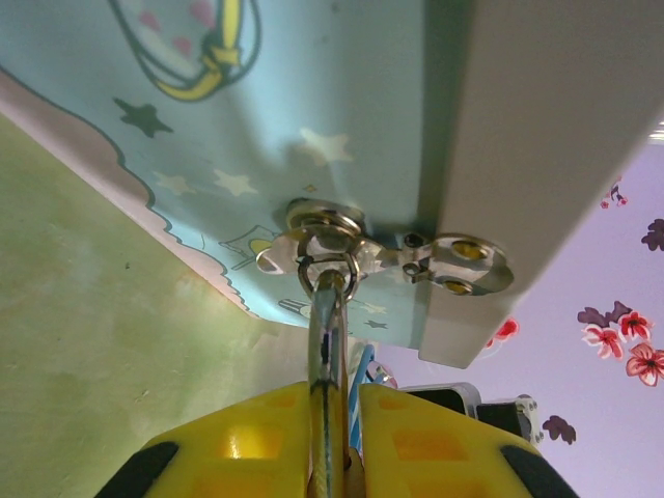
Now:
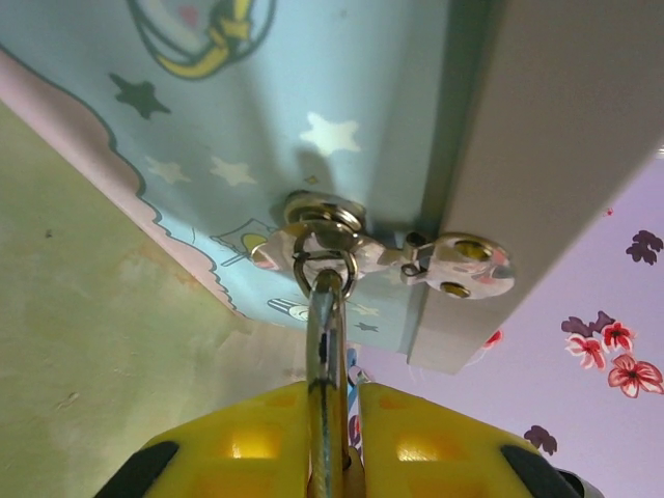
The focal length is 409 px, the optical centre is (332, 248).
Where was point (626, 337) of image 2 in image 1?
[643, 326]
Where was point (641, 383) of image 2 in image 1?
[660, 371]
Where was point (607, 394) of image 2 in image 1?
[625, 384]
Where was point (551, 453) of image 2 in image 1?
[570, 443]
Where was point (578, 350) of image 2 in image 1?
[595, 340]
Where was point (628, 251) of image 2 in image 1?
[643, 240]
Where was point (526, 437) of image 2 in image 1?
[544, 427]
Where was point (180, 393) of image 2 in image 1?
[222, 389]
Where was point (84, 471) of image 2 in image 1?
hidden
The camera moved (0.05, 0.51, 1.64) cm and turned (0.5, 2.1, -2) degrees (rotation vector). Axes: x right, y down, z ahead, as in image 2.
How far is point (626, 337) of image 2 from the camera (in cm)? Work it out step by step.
In image 1: (643, 326)
Lens distortion: small
Without the rotation = (643, 326) rotated by (-0.5, -2.1, 2) degrees = (618, 338)
Shift in x = 618 - 626 = -8 px, too small to triangulate
Depth by eye ≈ 58.1 cm
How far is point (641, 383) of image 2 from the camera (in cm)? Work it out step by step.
In image 1: (660, 371)
Lens distortion: small
Without the rotation = (660, 371) rotated by (-0.5, -2.1, 2) degrees = (633, 382)
Shift in x = 633 - 641 = -8 px, too small to triangulate
Depth by eye ≈ 55.9 cm
